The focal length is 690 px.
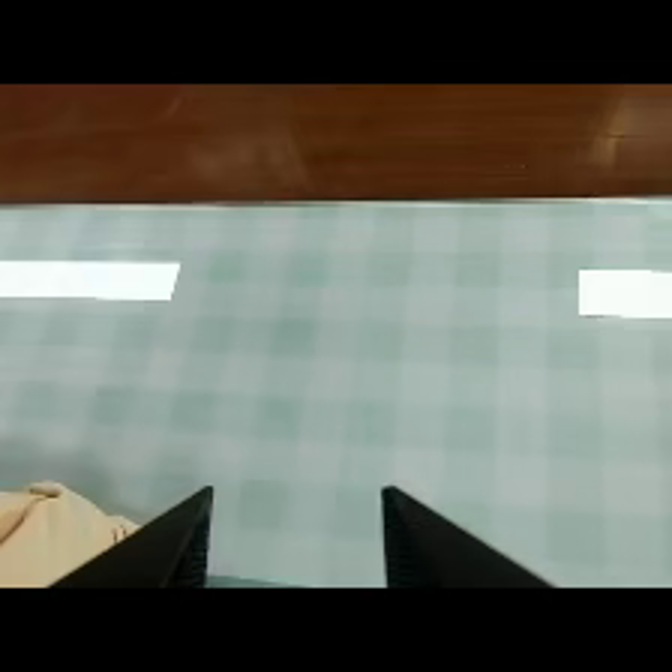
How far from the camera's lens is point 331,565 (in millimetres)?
510

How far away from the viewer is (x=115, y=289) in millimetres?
676

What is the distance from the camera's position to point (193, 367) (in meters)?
0.62

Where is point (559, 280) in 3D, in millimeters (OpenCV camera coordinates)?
(226, -78, 580)

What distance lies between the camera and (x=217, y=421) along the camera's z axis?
586 millimetres

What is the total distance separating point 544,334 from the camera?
22.05 inches

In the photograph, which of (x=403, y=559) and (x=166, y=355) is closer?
(x=403, y=559)

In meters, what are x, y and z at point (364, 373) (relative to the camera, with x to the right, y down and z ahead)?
(0.061, 0.000, 0.579)

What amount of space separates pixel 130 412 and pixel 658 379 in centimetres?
42.9

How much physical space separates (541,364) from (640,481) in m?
0.11

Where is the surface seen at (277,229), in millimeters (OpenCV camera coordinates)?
(-14, -141, 674)

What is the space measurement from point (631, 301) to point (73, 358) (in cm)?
49.1

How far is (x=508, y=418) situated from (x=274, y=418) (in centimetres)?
18.8

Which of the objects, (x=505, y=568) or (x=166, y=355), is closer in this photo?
(x=505, y=568)

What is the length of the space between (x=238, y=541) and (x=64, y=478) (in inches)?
6.52

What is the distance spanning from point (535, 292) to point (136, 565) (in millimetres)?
511

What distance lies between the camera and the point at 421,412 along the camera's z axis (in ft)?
1.81

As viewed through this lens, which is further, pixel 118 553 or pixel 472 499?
pixel 472 499

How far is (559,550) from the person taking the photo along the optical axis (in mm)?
481

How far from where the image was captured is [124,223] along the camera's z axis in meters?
0.72

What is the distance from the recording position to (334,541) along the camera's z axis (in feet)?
1.70
